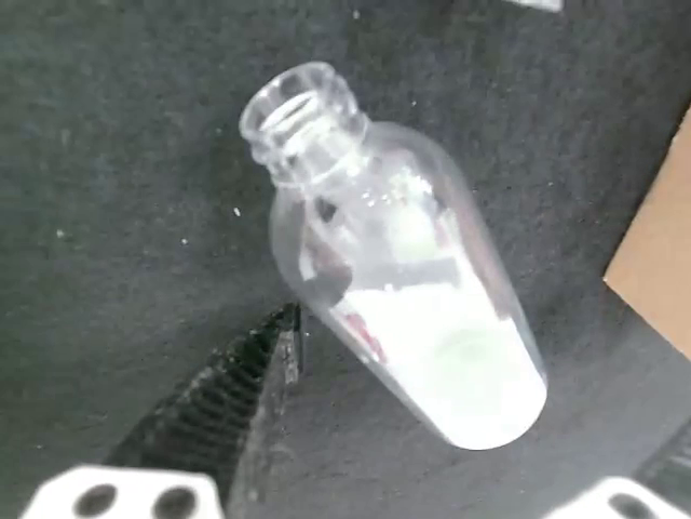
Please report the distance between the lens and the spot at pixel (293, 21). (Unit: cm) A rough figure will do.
9

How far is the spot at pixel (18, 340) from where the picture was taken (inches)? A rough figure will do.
5

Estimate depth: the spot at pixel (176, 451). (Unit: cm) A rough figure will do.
8

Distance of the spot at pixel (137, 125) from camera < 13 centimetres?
Yes

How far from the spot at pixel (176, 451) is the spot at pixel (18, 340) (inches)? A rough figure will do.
2

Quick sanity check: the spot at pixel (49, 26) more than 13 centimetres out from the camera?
No

